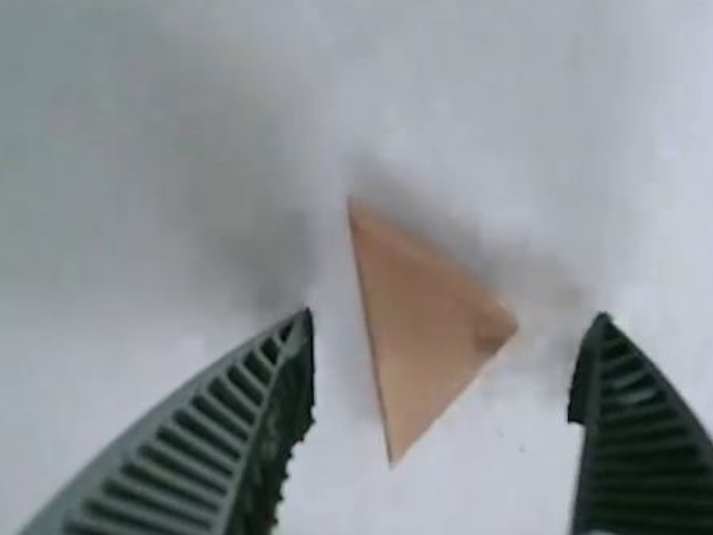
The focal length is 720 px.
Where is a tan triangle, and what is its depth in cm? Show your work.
Pixel: (426, 322)
Endpoints: (368, 333), (505, 309)
Apparent size = √((505 - 368)² + (333 - 309)²) = 139 px
Physical size ≈ 2.5 cm
Distance = focal length × physical size / apparent size = 720 × 2.5 / 139 = 12.9 cm
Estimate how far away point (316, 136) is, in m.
0.121
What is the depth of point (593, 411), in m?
0.101
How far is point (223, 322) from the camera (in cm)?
13.3
